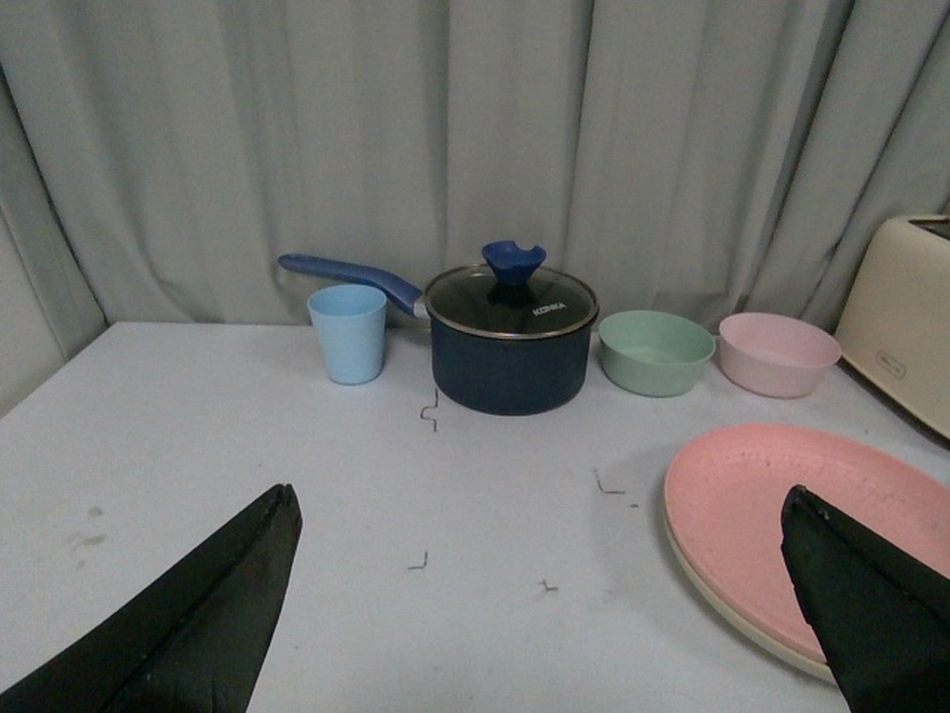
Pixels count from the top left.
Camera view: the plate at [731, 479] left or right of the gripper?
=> right
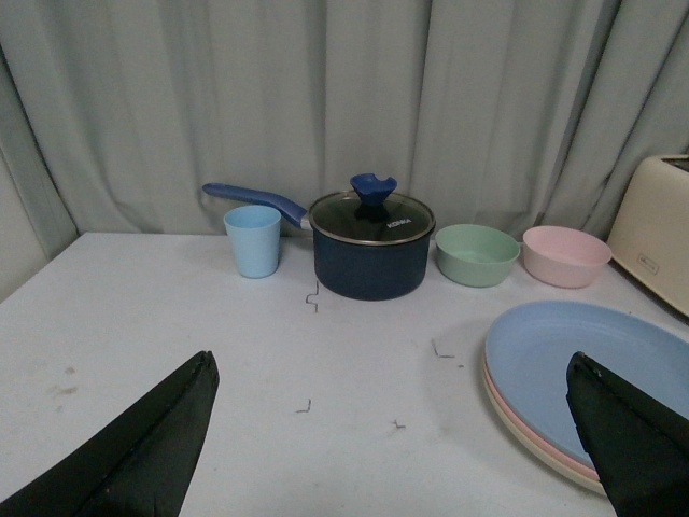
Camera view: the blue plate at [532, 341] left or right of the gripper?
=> right
